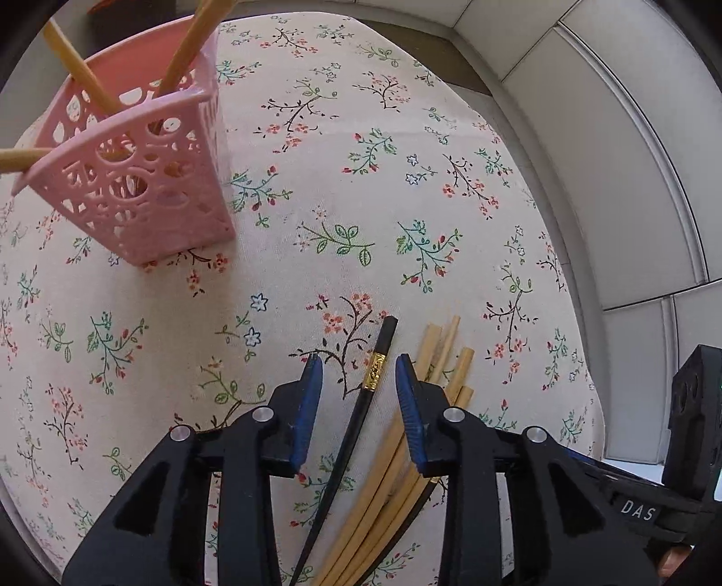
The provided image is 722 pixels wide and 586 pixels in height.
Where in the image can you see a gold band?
(375, 375)

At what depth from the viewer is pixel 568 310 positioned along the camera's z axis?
201 mm

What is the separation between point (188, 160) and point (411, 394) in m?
0.109

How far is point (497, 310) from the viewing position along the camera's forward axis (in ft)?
0.576

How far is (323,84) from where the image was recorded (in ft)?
0.584

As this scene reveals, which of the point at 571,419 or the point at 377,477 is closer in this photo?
the point at 377,477

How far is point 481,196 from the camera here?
194 mm

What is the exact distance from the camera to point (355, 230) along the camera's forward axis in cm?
15.9

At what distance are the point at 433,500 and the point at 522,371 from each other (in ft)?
0.359

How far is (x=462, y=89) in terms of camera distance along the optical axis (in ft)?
2.129

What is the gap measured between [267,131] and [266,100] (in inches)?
1.36

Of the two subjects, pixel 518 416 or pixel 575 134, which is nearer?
pixel 518 416

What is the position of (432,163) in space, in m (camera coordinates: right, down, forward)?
(0.053, -0.098, 0.187)

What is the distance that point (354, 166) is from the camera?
168 mm

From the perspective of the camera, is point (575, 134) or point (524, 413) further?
point (575, 134)

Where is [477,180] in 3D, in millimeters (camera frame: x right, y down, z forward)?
(94, -92, 197)

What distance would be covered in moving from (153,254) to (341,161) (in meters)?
0.127

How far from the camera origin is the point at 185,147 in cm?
6.3

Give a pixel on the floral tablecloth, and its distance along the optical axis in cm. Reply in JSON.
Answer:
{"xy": [343, 171], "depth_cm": 16.5}
